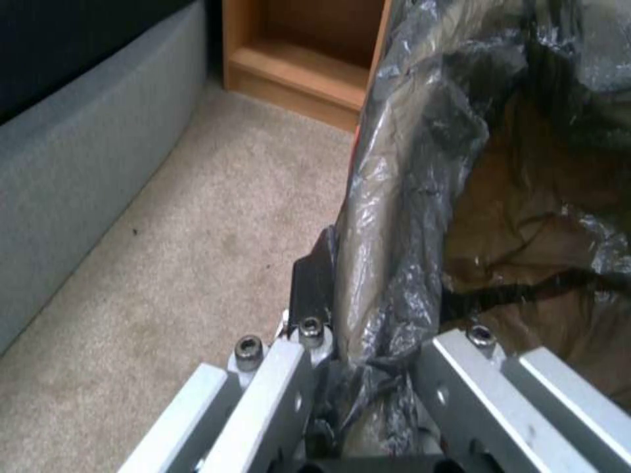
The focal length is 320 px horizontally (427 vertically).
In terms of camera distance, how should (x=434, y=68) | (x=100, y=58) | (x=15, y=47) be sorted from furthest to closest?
(x=100, y=58)
(x=15, y=47)
(x=434, y=68)

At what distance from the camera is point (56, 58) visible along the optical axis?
365mm

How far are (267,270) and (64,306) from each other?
0.908 feet

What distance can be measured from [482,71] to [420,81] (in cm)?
2.9

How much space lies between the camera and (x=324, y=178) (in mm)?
685

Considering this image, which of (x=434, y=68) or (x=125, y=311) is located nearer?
(x=434, y=68)

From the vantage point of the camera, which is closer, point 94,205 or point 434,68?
point 434,68

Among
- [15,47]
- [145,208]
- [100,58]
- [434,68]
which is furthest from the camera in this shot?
[145,208]

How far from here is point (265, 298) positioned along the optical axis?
49.6 cm

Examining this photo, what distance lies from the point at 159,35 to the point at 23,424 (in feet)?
1.441

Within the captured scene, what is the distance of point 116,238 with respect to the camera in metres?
0.502

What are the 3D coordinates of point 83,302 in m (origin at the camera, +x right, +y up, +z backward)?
(-0.312, -0.059, -0.435)

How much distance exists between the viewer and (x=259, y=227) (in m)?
0.574

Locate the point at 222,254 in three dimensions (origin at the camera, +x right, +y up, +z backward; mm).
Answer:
(-148, -13, -525)

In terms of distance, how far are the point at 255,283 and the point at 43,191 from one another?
0.279m

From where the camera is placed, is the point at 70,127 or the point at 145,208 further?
the point at 145,208

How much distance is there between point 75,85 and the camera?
0.394m

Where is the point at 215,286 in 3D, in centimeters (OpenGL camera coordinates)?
(-14.8, -4.8, -49.1)

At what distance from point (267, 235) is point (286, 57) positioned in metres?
0.453

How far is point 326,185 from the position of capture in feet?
2.205

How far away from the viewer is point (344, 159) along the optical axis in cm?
73.7

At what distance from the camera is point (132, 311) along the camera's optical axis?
442 millimetres

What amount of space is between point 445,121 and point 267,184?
0.533m
